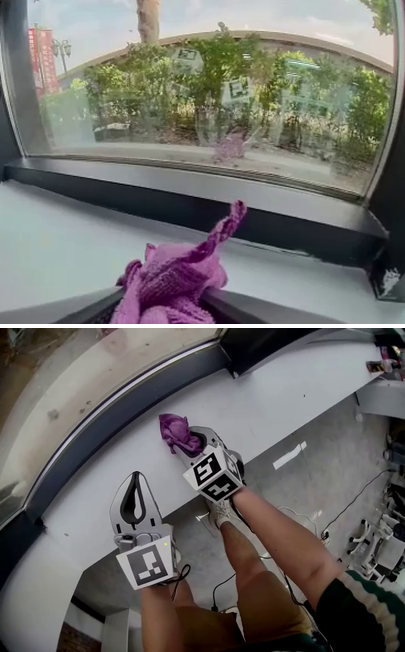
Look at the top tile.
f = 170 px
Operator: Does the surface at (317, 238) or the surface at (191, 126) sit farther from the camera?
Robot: surface at (191, 126)
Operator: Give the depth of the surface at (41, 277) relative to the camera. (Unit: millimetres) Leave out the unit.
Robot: 101
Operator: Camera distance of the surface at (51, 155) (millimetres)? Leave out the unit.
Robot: 350
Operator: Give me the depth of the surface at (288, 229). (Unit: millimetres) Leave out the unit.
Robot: 165
